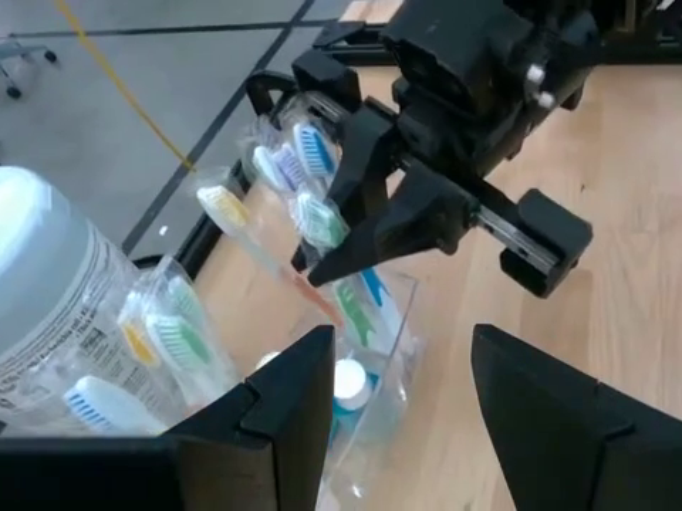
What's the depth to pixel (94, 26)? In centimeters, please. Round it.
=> 326 centimeters
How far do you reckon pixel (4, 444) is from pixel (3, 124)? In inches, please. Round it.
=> 132 inches
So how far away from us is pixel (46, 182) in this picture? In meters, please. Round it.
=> 0.22 meters
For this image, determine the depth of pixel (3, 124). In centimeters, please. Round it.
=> 270 centimeters
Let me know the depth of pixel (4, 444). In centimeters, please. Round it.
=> 4 centimeters
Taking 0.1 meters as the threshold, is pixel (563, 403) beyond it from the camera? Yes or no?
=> No
